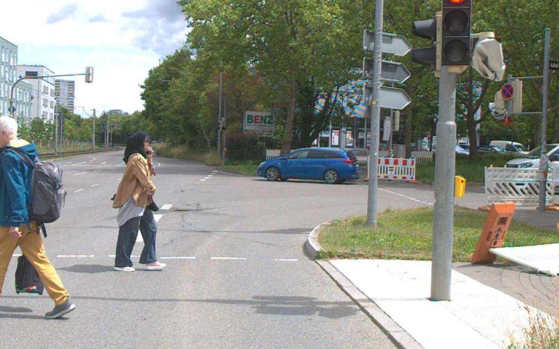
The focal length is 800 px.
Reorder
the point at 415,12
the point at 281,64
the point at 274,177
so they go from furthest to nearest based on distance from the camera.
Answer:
1. the point at 281,64
2. the point at 415,12
3. the point at 274,177

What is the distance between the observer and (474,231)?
14.2m

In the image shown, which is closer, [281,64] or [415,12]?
[415,12]

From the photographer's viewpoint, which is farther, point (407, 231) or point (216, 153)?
point (216, 153)

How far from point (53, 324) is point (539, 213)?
48.0ft

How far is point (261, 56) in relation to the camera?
167ft

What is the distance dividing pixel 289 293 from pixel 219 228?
638 cm

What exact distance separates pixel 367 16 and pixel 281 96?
890 centimetres

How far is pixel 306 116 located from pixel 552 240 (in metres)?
41.0

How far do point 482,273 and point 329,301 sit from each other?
2.97 meters

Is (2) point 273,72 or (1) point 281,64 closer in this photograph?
(2) point 273,72

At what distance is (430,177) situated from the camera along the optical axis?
37.6 metres

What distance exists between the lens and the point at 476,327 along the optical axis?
6939 mm

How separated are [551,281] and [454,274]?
3.59 ft

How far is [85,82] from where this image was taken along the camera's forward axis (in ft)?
170

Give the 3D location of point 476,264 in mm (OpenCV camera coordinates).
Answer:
(2614, 1139, 10878)

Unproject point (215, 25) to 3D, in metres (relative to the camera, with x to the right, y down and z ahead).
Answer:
(-3.30, -7.30, 40.91)

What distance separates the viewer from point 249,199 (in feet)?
73.3

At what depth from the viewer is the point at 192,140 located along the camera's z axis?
7797 cm

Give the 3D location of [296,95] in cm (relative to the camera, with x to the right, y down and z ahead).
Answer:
(97, -443, 4686)

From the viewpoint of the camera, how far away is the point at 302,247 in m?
12.3

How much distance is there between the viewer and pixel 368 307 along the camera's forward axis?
782cm

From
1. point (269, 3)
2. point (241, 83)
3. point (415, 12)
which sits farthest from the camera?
point (241, 83)
